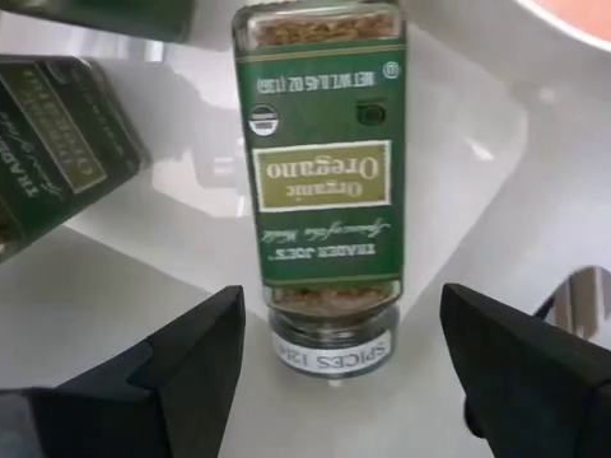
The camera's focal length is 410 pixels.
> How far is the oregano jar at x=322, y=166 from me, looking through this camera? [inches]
4.2 inches
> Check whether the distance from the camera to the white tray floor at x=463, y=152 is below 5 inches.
no
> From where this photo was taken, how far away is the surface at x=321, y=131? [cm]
10.4 centimeters
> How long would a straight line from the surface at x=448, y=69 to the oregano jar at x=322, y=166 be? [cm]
6.8 centimeters
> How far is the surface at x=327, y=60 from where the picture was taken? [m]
0.097 meters
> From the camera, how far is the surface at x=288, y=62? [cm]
9.8 centimeters
